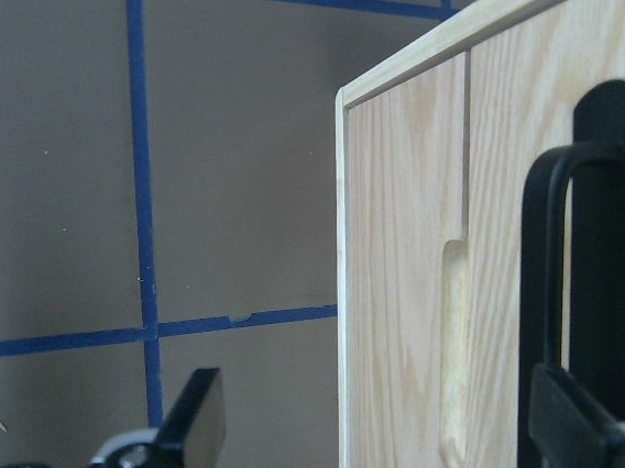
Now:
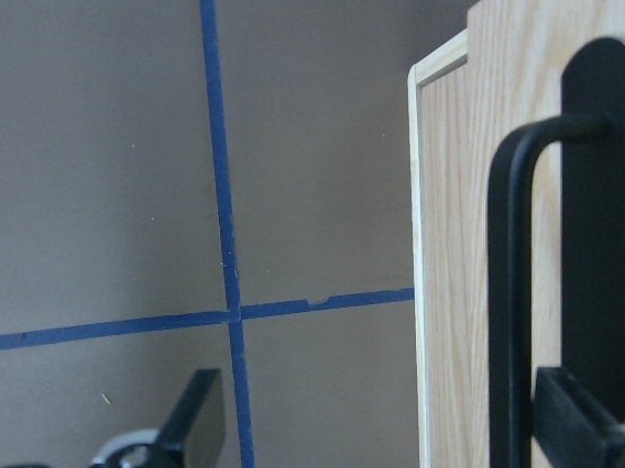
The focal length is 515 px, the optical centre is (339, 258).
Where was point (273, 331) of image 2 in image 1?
[192, 349]
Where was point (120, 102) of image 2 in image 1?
[31, 104]
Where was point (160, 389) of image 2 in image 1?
[65, 413]
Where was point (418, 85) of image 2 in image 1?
[345, 107]
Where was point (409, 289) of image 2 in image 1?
[332, 306]
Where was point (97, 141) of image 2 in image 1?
[3, 144]
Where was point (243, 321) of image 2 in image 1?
[160, 339]
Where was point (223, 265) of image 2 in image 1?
[141, 280]
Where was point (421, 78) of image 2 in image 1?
[349, 100]
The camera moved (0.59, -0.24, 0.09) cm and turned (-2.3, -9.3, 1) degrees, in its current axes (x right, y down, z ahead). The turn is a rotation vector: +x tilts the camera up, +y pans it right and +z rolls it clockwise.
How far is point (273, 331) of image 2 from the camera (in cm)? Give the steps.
In image 1: (192, 349)
Lens distortion: small
Without the rotation = (192, 349) rotated by (2.3, 9.3, -1) degrees = (281, 327)
Disparity in x = 281 - 273 = 8 px, too small to triangulate
Depth ≈ 36.7 cm
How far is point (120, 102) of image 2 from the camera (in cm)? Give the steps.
In image 1: (31, 104)
Lens distortion: small
Without the rotation = (31, 104) rotated by (2.3, 9.3, -1) degrees = (130, 99)
Disparity in x = 130 - 120 = 10 px
Pixels from centre = 130 - 339 = -209 px
Depth = (focal length * move right - pixels from centre * move ahead) / disparity = (515 * 0.59 - (-209) * 0.09) / 10 = (303.85 - (-18.81)) / 10 = 322.66 / 10 = 32.3 cm
